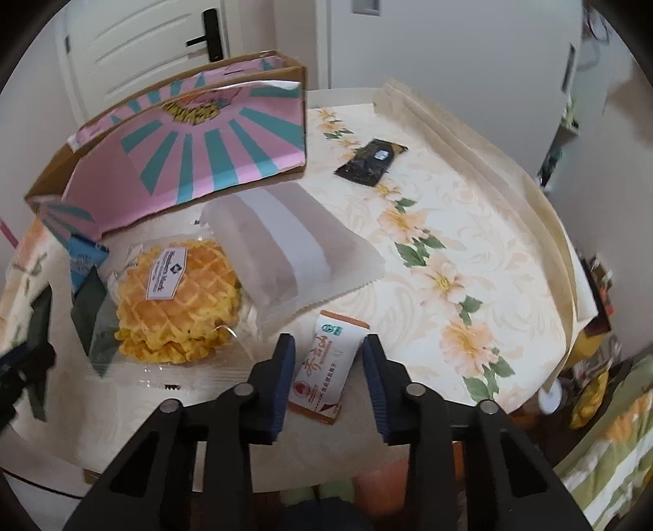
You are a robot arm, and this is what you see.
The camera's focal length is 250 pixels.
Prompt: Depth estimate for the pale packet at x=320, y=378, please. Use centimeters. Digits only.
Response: 11.5

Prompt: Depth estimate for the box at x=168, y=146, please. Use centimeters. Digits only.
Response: 14.9

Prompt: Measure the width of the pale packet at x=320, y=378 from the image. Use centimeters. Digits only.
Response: 2.3

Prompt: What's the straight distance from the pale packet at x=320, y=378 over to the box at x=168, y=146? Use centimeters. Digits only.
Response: 19.9

